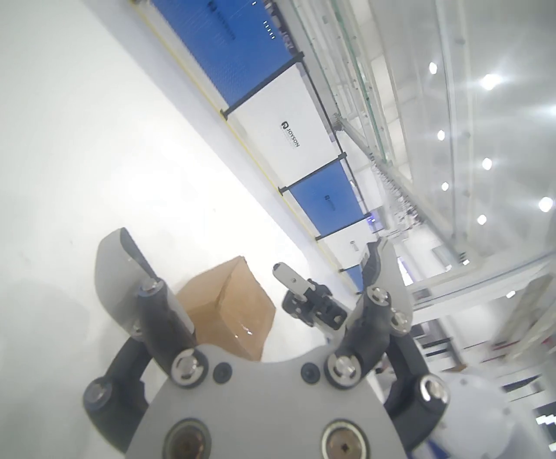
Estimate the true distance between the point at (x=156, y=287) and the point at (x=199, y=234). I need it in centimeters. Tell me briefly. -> That's roughly 25.1 cm.
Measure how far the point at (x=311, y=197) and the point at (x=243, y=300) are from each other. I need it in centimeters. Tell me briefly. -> The distance is about 355.9 cm.
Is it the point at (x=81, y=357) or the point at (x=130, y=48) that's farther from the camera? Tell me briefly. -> The point at (x=130, y=48) sits farther back.
